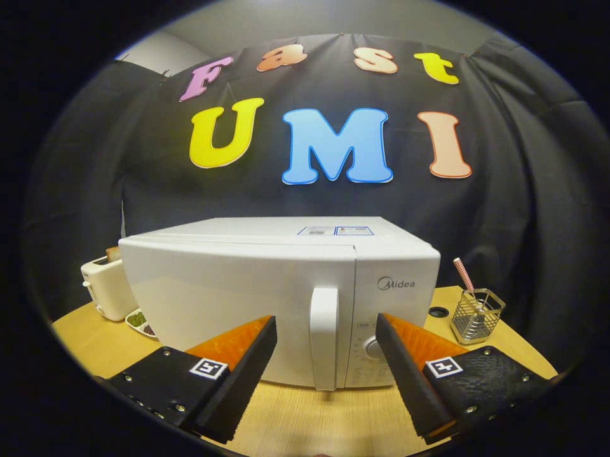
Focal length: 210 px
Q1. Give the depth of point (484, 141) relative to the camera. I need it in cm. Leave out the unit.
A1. 44.8

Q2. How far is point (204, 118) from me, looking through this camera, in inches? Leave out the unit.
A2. 26.7

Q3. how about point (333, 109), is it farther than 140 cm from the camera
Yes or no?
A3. no

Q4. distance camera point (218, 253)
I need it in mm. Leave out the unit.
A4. 166

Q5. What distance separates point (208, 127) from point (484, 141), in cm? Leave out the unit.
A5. 102.9

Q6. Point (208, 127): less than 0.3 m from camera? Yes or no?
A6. no

